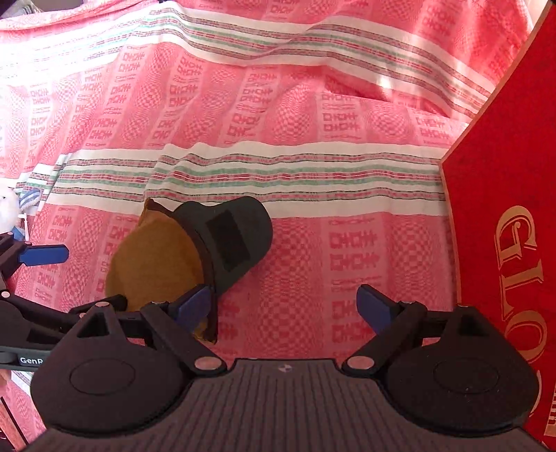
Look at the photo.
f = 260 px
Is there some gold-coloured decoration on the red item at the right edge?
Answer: Yes, the red item at the right has gold-coloured decoration on it.
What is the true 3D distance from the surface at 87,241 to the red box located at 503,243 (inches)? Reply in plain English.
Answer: It comes to 14.0 inches.
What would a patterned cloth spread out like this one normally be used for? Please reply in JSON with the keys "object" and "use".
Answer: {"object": "patterned cloth", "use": "covering and protecting a surface such as a table"}
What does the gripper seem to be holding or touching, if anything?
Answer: One of its black fingers appears to be up against a rounded brown and dark grey object.
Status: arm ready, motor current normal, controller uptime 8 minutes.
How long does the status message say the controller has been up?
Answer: 8 minutes
